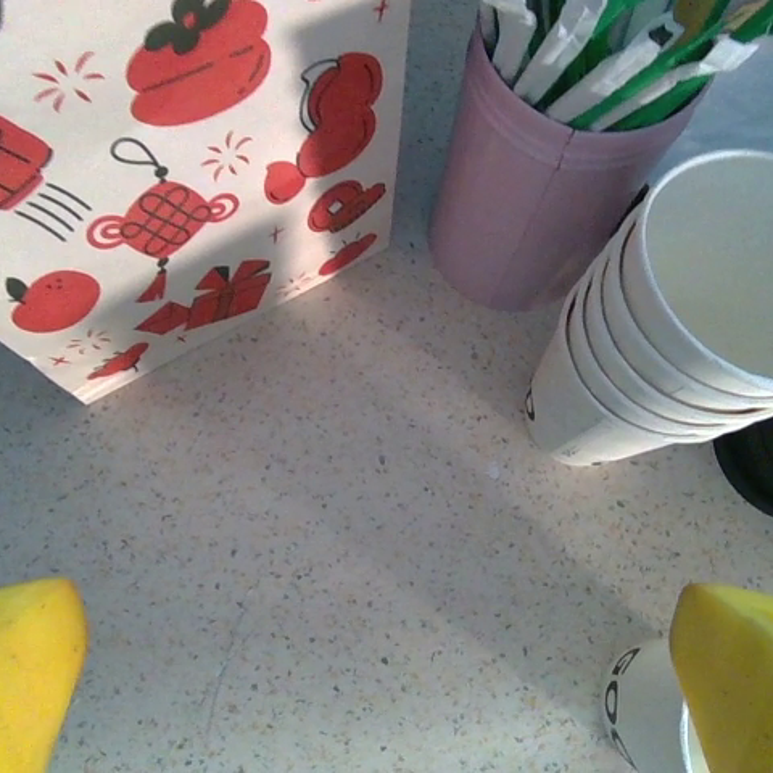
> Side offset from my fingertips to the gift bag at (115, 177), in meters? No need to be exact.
0.10 m to the left
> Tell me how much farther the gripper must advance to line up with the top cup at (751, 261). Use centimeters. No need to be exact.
Approx. 17 cm
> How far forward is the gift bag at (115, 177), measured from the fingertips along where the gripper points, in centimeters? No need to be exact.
Approx. 17 cm
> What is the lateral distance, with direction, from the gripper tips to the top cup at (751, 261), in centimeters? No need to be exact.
14 cm to the right
